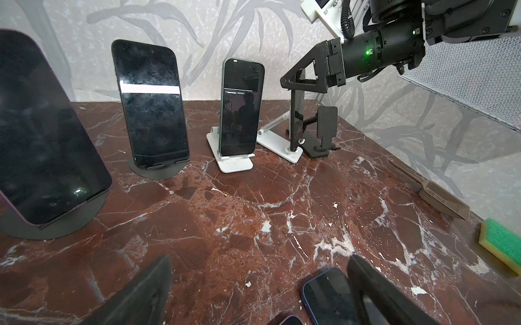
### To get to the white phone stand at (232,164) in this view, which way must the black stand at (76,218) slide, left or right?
right

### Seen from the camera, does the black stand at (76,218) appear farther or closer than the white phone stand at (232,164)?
closer

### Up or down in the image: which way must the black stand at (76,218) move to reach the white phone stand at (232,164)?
up

